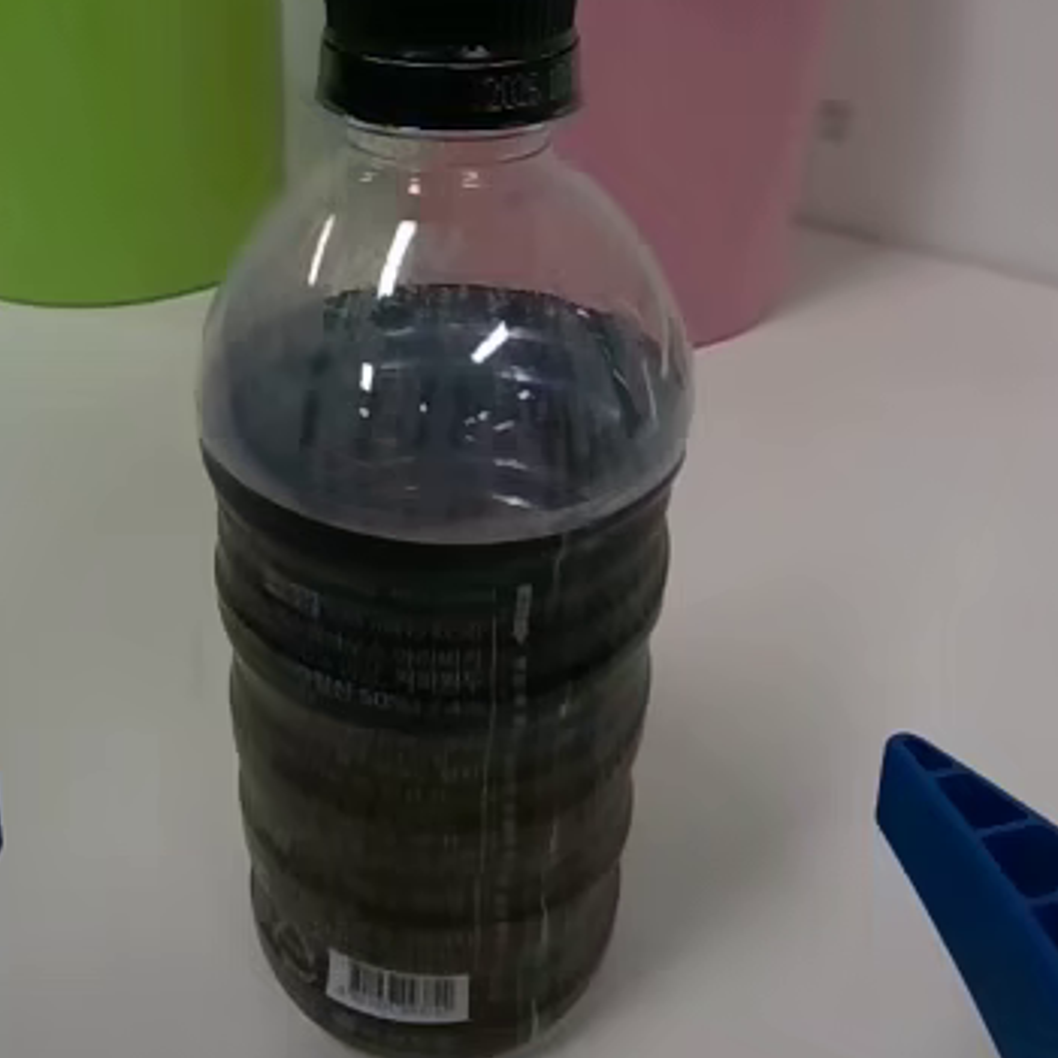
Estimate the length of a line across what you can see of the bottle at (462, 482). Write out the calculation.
True size ≈ 6.0 cm
Opposite edges: (213, 482), (672, 482)
Size in pixels = 672 − 213 = 459 px
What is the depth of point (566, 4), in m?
0.136
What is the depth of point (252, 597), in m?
0.161
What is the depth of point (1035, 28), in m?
0.448
